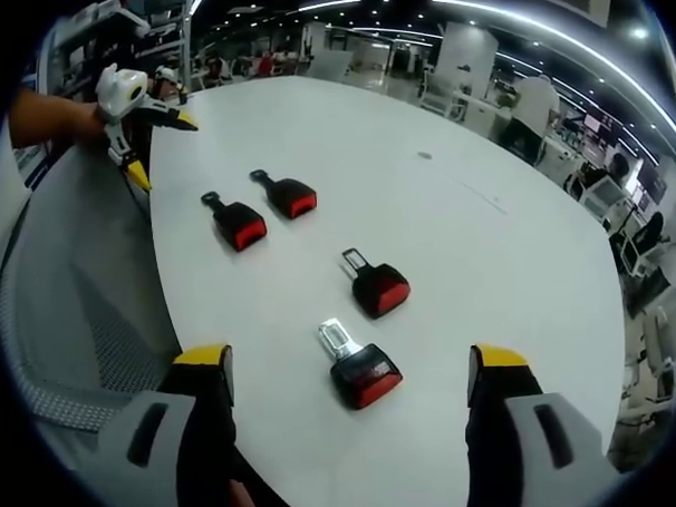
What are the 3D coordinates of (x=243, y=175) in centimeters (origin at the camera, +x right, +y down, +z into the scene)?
(-18.2, -15.0, 41.4)

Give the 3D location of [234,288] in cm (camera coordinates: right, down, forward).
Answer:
(-11.7, 4.0, 25.1)

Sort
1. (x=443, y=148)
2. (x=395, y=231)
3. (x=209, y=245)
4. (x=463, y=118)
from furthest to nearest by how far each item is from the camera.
(x=463, y=118) > (x=443, y=148) > (x=395, y=231) > (x=209, y=245)

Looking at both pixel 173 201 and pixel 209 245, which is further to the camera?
pixel 173 201

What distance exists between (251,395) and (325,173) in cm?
38.7

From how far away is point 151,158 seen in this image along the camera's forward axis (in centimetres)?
47.4

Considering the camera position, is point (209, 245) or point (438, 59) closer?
point (209, 245)

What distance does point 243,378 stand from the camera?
0.610 feet

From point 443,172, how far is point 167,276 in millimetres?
586

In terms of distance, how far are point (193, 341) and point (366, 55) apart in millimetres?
6080

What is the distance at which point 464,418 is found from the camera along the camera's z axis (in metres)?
0.168

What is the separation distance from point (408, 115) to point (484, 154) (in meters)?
0.369

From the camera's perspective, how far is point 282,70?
12.660ft

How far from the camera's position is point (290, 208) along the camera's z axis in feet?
1.053

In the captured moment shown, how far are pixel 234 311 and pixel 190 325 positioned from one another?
55 mm

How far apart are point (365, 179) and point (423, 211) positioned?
0.126 metres

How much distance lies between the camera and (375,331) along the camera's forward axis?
0.233 m

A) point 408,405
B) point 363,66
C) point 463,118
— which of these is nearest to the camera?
point 408,405

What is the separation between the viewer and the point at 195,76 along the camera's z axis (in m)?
3.342

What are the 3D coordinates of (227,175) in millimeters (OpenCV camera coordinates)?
(-218, -152, 412)

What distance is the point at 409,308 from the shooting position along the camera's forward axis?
0.837 ft

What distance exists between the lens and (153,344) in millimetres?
189

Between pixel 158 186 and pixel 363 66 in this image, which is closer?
pixel 158 186
